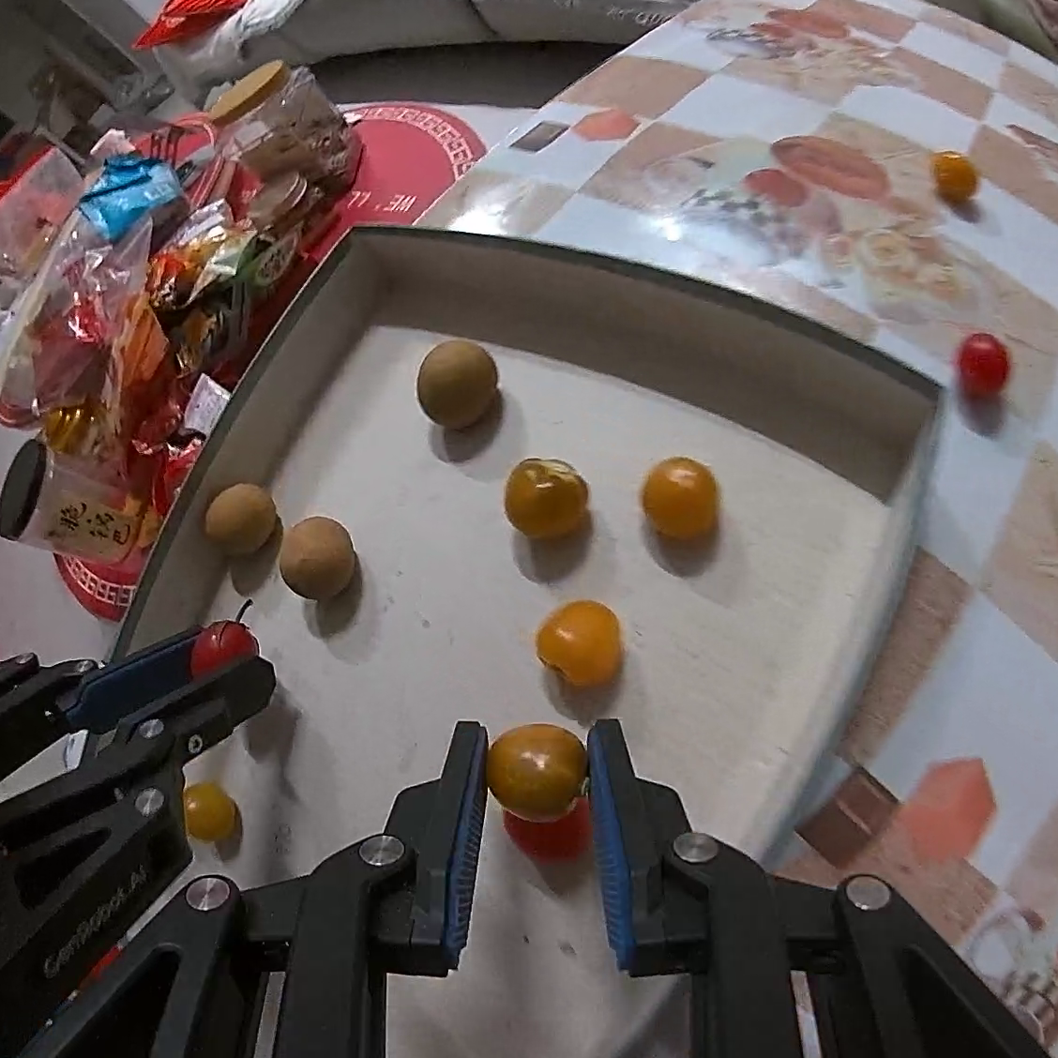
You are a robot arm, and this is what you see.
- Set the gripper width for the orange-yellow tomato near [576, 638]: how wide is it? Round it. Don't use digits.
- Two centimetres.
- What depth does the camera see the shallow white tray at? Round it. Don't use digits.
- Fifteen centimetres.
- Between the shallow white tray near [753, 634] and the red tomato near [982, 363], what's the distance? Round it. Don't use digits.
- Eleven centimetres.
